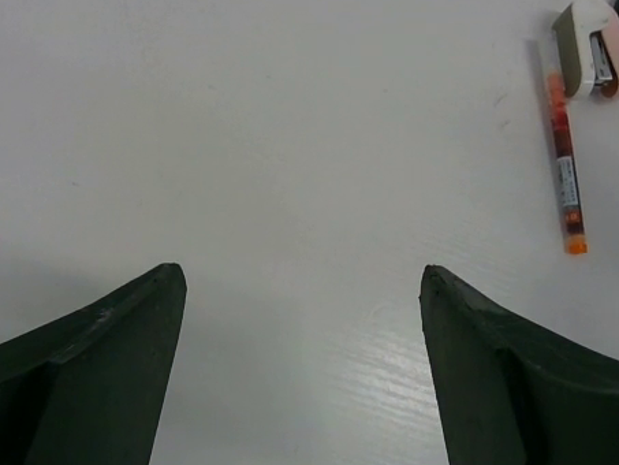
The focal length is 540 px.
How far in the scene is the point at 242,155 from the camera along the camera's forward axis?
307mm

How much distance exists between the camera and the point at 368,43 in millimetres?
330

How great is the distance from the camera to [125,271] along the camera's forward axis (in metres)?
0.288

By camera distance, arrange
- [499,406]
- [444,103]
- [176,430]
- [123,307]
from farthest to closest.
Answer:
[444,103] > [176,430] > [123,307] > [499,406]

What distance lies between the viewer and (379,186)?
309 millimetres

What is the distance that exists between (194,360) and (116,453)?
17.8 centimetres

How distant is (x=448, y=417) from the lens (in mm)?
120

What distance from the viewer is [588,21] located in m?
0.316

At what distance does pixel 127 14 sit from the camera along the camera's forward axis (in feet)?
1.062

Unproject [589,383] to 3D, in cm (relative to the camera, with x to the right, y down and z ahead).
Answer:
(3.4, 1.8, 6.4)

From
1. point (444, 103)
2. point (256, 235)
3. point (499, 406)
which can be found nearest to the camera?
point (499, 406)

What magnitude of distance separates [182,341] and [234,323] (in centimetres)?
2.8

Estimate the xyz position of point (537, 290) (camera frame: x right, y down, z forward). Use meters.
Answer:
(0.130, 0.033, 0.301)

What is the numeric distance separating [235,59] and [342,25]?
2.80 inches

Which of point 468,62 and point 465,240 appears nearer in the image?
point 465,240

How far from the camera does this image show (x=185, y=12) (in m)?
0.327

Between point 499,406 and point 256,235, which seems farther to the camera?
point 256,235

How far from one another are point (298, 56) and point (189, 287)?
15.3cm

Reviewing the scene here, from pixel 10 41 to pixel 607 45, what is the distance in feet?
1.181

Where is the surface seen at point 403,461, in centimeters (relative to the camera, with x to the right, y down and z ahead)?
(4.8, 11.7, 27.5)

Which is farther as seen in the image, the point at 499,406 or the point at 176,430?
the point at 176,430

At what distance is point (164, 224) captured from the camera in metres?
0.295

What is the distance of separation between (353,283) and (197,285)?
0.084 meters
